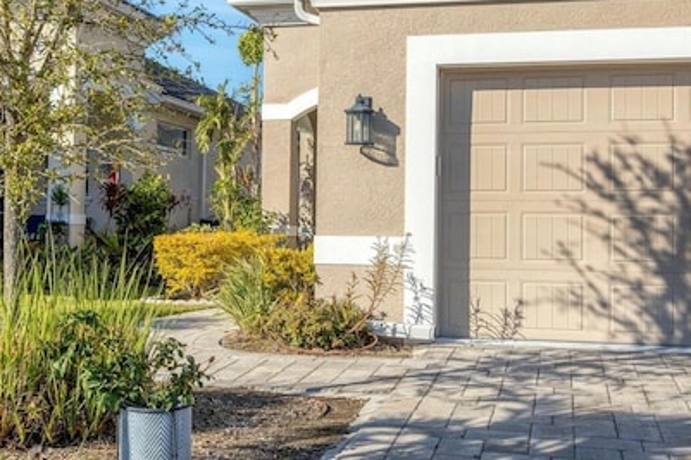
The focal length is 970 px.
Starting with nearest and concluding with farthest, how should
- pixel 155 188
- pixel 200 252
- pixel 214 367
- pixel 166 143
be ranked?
pixel 214 367
pixel 200 252
pixel 155 188
pixel 166 143

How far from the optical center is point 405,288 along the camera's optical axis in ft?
30.3

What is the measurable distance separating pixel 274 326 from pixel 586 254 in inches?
116

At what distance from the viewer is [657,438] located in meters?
5.92

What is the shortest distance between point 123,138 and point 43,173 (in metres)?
0.82

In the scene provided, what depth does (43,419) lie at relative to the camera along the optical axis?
209 inches

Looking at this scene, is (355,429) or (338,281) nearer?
(355,429)

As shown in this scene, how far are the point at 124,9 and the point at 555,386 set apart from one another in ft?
13.7

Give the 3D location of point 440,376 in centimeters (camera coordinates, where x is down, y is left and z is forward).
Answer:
(114, -73, 767)

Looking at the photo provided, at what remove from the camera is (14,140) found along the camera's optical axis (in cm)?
628

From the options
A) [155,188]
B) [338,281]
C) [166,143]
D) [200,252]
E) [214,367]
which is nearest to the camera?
[214,367]

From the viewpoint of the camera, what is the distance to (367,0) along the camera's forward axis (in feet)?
30.6

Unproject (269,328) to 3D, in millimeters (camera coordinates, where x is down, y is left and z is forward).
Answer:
(913, 707, 9054)

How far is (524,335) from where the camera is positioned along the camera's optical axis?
30.5 feet

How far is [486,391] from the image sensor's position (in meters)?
7.12

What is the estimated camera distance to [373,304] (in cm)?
909

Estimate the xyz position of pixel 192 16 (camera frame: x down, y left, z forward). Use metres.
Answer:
(-1.50, 1.08, 6.73)

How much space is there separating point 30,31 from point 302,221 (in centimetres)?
844

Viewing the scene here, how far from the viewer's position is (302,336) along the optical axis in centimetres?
879

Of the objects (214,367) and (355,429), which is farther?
(214,367)

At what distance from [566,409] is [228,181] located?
10.0 m

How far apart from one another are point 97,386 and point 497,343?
518cm

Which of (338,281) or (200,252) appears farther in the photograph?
(200,252)
